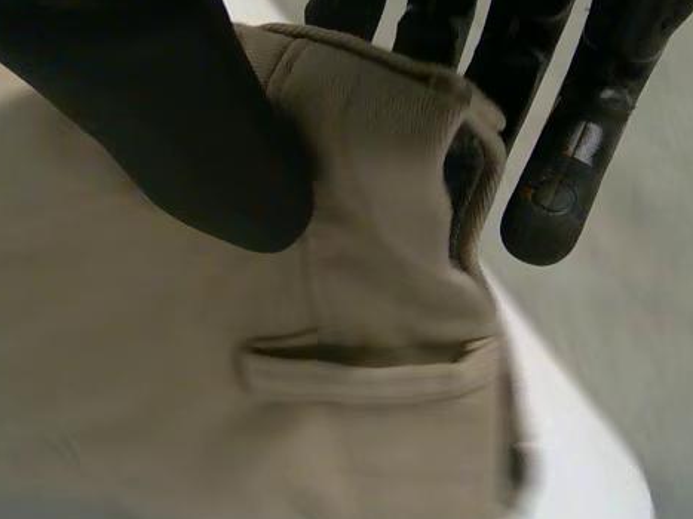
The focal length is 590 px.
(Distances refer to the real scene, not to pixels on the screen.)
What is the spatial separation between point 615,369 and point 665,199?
192mm

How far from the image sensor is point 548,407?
0.58 metres

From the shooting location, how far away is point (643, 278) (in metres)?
0.59

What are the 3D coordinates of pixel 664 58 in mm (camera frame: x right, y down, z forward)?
(300, -190, 537)

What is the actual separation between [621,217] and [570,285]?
9.0 centimetres

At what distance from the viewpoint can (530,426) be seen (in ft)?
1.76

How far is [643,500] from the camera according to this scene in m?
0.60

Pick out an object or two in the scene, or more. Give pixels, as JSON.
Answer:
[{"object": "back pocket slit", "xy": [365, 355]}]

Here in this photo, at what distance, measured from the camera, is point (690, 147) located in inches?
21.54

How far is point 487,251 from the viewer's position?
662mm

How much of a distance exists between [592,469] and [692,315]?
7.33 inches

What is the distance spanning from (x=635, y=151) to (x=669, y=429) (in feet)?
0.99

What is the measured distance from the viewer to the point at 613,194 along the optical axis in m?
0.59

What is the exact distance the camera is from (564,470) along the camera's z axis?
0.53 meters

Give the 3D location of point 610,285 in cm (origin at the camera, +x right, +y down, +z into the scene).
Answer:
(28.0, 2.8, 61.1)

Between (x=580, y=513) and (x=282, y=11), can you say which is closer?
(x=580, y=513)
